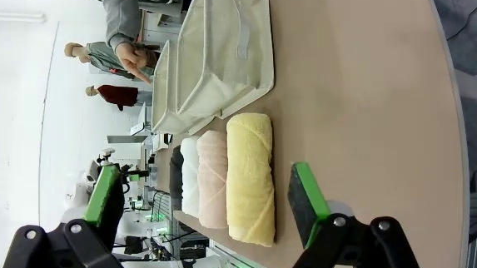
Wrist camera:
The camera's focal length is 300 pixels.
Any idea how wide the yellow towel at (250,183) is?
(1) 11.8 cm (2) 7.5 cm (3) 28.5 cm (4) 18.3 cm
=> (2) 7.5 cm
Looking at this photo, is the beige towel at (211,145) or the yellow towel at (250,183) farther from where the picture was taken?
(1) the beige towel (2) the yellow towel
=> (1) the beige towel
